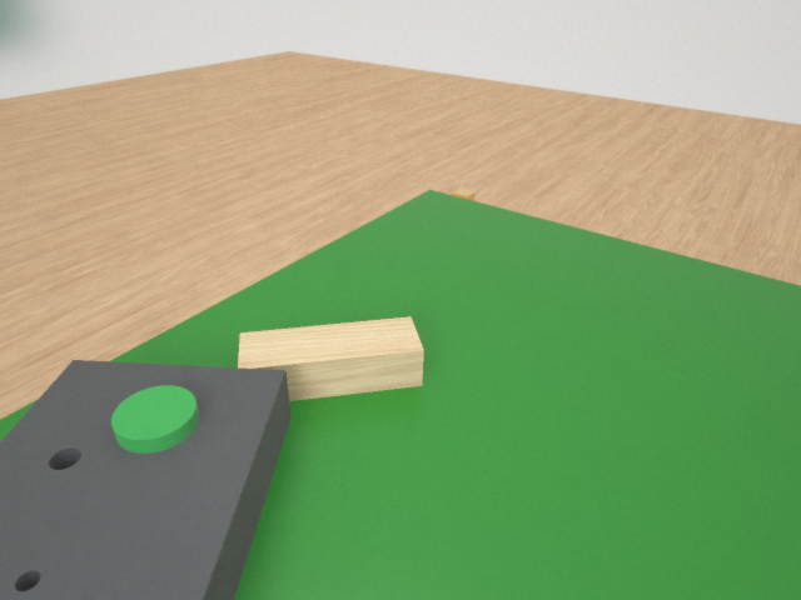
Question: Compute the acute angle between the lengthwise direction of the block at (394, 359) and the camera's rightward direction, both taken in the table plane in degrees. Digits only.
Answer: 11

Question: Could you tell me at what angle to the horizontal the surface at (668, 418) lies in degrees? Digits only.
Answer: 0

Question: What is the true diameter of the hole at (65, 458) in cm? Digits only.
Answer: 1.6

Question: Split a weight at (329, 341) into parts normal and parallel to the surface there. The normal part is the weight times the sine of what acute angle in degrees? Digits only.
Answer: 90

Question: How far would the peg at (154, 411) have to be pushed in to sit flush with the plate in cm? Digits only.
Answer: 1.0

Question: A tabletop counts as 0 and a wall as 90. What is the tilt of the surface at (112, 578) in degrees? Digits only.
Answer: 0

